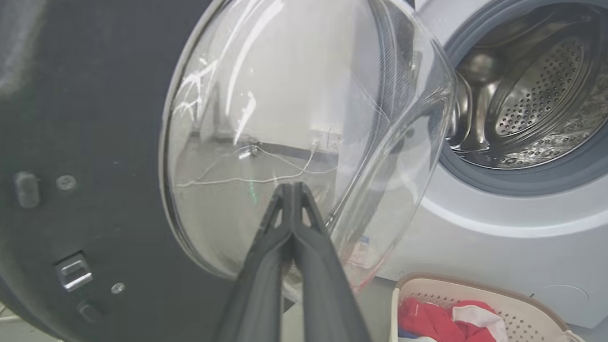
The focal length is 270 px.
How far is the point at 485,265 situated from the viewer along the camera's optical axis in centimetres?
56.8

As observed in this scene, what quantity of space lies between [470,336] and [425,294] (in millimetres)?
105

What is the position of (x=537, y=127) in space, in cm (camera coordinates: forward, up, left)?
(74.3, 12.1, -65.6)

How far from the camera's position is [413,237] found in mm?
587

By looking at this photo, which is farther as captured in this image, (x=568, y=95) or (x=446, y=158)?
(x=568, y=95)

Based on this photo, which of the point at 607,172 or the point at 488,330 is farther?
the point at 488,330

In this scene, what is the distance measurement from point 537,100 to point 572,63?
0.370 ft

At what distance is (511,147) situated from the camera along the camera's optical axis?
0.773 meters

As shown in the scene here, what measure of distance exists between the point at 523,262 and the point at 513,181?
0.600 feet

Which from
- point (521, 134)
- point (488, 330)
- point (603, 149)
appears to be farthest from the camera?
point (521, 134)

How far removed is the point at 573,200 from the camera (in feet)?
1.530

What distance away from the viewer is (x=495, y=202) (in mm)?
514

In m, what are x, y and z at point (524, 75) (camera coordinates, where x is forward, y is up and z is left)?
(0.709, 0.258, -0.591)

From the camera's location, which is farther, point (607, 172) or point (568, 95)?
point (568, 95)

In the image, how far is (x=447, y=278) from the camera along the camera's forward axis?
0.539 m

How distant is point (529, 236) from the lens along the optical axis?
50.6 centimetres

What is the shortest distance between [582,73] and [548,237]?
45.6 cm

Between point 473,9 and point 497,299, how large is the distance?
0.524 m

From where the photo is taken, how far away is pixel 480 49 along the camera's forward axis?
2.315 ft

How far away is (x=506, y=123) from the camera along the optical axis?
2.566 ft

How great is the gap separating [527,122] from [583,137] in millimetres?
348

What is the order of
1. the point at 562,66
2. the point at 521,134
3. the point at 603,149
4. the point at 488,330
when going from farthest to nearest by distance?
the point at 521,134 → the point at 562,66 → the point at 488,330 → the point at 603,149

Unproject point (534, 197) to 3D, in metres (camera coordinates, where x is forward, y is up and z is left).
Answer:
(0.486, -0.049, -0.423)
